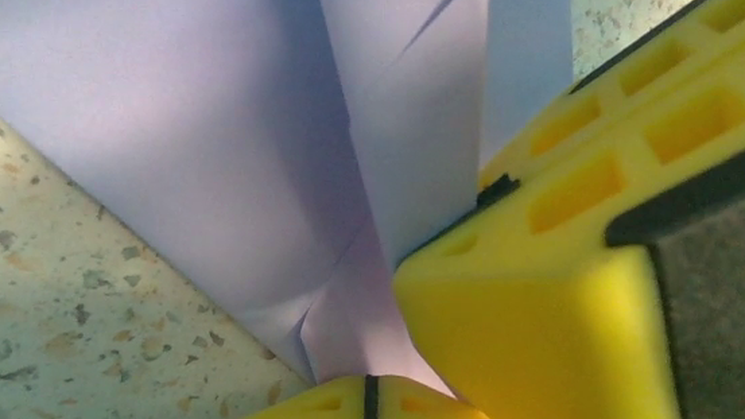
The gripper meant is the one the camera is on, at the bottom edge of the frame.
Side offset from my fingertips to the paper at pixel column 143, row 31, in inches?
=> left: 1.3
How far from the camera would you say the paper at pixel column 143, row 31 is, in inches? Just the number.
=> 2.9
